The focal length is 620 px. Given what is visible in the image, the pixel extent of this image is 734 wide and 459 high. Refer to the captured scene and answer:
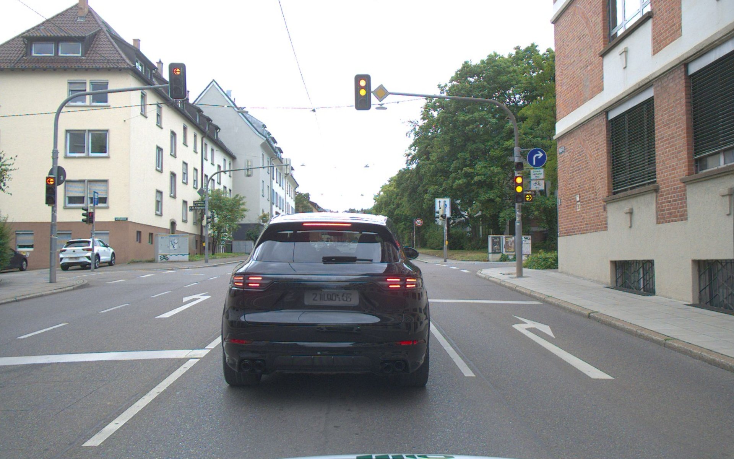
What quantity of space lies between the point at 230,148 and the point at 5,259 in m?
51.4

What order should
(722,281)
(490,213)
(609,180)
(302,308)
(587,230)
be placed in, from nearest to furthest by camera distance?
(302,308) < (722,281) < (609,180) < (587,230) < (490,213)

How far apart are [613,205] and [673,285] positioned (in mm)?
3453

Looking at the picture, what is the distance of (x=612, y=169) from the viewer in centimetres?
1615

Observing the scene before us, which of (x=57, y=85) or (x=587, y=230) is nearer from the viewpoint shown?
(x=587, y=230)

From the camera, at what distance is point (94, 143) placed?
40.4m

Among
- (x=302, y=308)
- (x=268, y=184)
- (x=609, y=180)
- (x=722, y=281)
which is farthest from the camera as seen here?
(x=268, y=184)

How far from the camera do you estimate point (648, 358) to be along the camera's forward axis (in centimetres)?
768

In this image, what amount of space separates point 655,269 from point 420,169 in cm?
4071

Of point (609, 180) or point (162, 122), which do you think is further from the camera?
point (162, 122)

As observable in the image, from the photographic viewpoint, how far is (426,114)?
46.1 meters

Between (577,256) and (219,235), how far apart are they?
130 feet

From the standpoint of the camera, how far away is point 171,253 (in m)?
38.1

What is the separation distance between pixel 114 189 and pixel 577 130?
28.4m

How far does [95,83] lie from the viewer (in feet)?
122

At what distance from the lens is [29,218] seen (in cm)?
3665

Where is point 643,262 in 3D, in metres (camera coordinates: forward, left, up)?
(14.62, -6.41, -0.83)

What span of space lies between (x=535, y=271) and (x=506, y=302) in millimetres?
7569

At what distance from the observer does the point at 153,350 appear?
789 centimetres

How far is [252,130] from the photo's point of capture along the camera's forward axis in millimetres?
68597

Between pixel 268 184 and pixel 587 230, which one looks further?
pixel 268 184

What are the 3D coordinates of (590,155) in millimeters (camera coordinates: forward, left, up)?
(17316, -6106, 1889)

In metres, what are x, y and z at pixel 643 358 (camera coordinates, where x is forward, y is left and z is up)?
(7.73, -3.39, -1.58)
